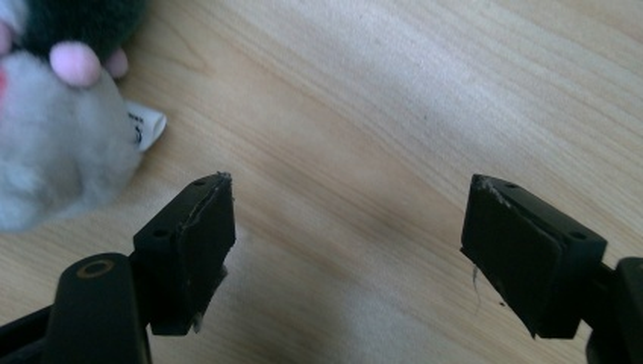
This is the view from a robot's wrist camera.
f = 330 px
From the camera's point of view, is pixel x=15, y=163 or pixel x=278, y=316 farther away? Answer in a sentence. Of pixel x=278, y=316 and pixel x=15, y=163, the more remote from the camera is pixel x=278, y=316.
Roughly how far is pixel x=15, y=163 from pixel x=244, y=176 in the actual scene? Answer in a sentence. The 3D distance between pixel x=15, y=163 and pixel x=244, y=176 comes to 0.062 metres.
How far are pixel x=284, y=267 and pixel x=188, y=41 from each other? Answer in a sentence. The distance from pixel x=284, y=267 to pixel x=188, y=41 is 0.087 metres.
